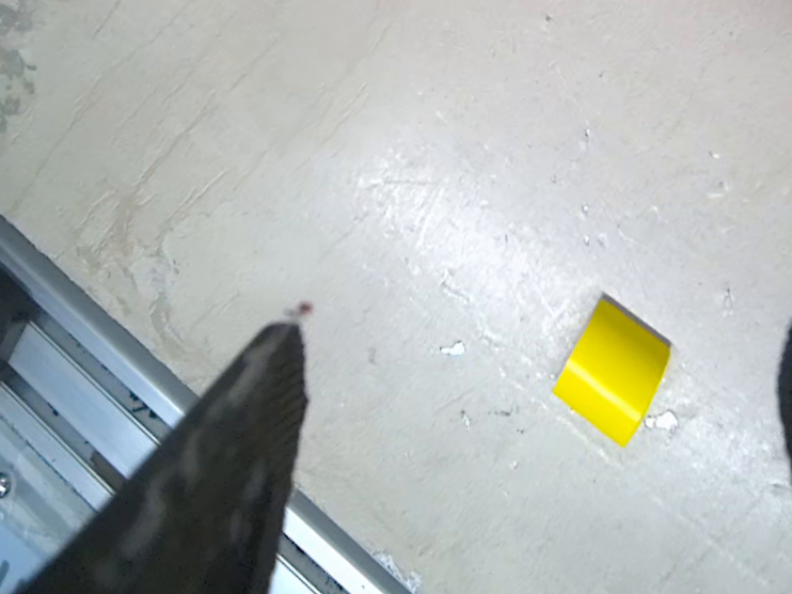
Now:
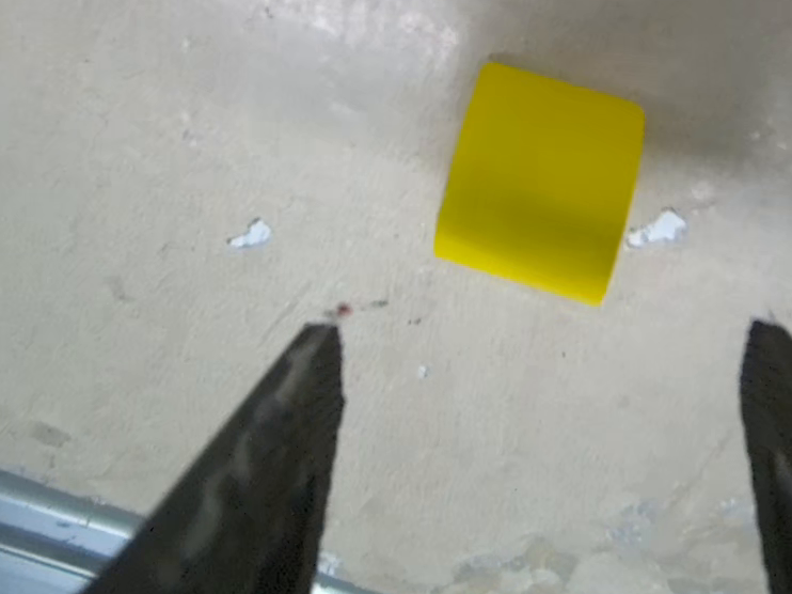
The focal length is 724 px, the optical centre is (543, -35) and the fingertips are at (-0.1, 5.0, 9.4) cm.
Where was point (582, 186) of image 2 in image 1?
[632, 380]
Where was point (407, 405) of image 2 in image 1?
[498, 484]
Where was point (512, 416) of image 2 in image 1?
[554, 512]
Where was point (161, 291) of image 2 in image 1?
[394, 364]
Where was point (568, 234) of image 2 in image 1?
[621, 398]
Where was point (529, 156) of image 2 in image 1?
[612, 354]
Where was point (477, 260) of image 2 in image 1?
[573, 397]
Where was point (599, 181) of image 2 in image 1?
[641, 380]
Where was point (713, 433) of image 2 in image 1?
[665, 566]
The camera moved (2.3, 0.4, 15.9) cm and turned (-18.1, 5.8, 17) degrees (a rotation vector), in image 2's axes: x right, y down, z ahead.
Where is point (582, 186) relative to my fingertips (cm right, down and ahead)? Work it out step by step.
Same point in image 1: (632, 380)
Lens distortion: small, but non-square pixels can throw off triangulation
Depth ≈ 11.6 cm
Right of the camera ≈ 0.6 cm
Down from the camera ≈ 3.3 cm
Offset = (right, down, depth) − fingertips = (0.6, 3.3, 11.6) − (-0.1, 5.0, 9.4) = (0.7, -1.7, 2.2) cm
Would the fingertips close on that exact spot? no
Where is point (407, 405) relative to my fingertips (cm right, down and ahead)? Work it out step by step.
Same point in image 1: (498, 484)
Lens distortion: small, but non-square pixels can throw off triangulation
Depth ≈ 15.1 cm
Right of the camera ≈ -2.9 cm
Down from the camera ≈ 8.6 cm
Offset = (right, down, depth) − fingertips = (-2.9, 8.6, 15.1) − (-0.1, 5.0, 9.4) = (-2.8, 3.6, 5.7) cm
Would the fingertips close on that exact spot? no
